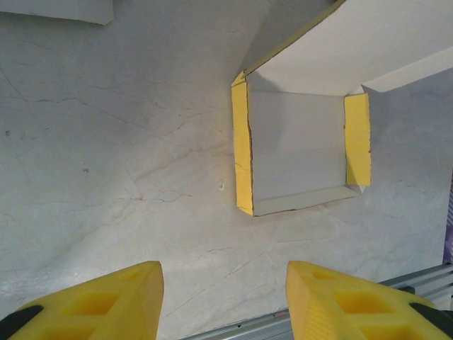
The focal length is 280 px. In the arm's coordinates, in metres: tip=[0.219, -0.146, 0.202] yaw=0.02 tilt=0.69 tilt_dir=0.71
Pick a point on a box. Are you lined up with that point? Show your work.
Box: pixel (301, 149)
Where the gripper would land, going straight down: (112, 204)
Error right in the picture ≈ 0.232 m
Error up in the picture ≈ 0.053 m
Picture right, in the arm's axes = (cos(yaw), sin(yaw)) = (cos(0.02), sin(0.02)) = (1.000, 0.020)
Picture up, in the arm's axes = (-sin(yaw), cos(yaw)) = (-0.020, 1.000)
Move = error right × picture right + error up × picture up = 0.232 × (1.000, 0.020) + 0.053 × (-0.020, 1.000) = (0.231, 0.058) m
Target = tip + move = (0.219, -0.146) + (0.231, 0.058) = (0.450, -0.088) m
Distance to move = √(0.231² + 0.058²) = 0.238 m
Lined up (within 0.02 m)? 0.238 ≥ 0.02, so no
